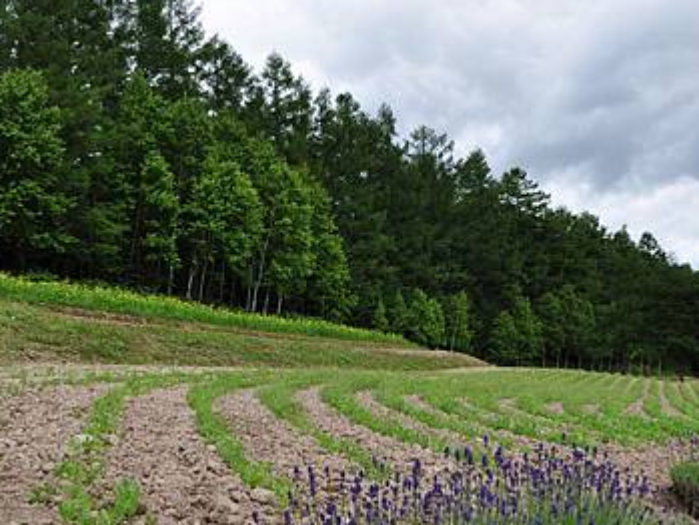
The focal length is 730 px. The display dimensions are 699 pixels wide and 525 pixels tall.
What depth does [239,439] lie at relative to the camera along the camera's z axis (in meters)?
7.20

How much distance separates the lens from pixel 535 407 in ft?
44.7

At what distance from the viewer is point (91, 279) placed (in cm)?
3259

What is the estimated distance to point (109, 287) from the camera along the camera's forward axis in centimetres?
2939

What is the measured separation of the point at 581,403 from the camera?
53.7 ft

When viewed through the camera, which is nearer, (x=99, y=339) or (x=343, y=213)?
(x=99, y=339)

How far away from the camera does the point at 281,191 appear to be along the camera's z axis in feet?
131

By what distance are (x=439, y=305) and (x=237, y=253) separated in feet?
71.3

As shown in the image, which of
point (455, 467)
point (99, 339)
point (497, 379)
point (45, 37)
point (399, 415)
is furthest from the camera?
point (45, 37)

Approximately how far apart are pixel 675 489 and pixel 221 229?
1143 inches

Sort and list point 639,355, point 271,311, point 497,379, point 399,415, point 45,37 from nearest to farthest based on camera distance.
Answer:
point 399,415
point 497,379
point 45,37
point 271,311
point 639,355

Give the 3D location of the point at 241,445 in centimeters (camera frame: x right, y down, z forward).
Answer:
(-100, 167, 674)

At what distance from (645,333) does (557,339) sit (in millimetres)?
6576

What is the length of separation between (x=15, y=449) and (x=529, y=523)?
4.14 m

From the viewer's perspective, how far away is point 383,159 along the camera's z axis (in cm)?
6041

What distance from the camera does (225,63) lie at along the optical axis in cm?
5097

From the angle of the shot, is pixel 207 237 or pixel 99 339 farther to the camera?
pixel 207 237

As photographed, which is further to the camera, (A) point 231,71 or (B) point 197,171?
(A) point 231,71

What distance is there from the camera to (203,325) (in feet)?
85.4

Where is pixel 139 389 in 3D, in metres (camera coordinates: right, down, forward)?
(-2.84, 1.72, 9.77)

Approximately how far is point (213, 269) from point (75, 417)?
3442 centimetres

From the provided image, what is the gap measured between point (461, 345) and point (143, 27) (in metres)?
32.6

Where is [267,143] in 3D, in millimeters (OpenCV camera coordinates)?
(-4935, -7147, 43349)
